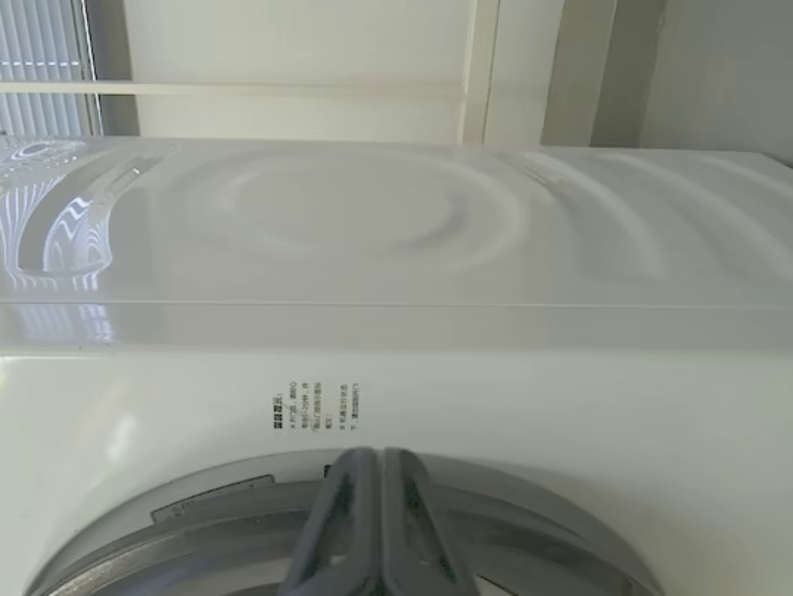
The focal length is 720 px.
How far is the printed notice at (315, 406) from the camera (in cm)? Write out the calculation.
Actual size ≈ 4.5 cm
Edges: (271, 406), (361, 406)
Apparent size = 361 - 271 = 90 px
Depth = focal length × actual size / apparent size = 720 × 4.5 / 90 = 36.0 cm
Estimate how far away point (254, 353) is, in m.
0.344
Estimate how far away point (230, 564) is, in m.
0.362
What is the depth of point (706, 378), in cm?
35.4
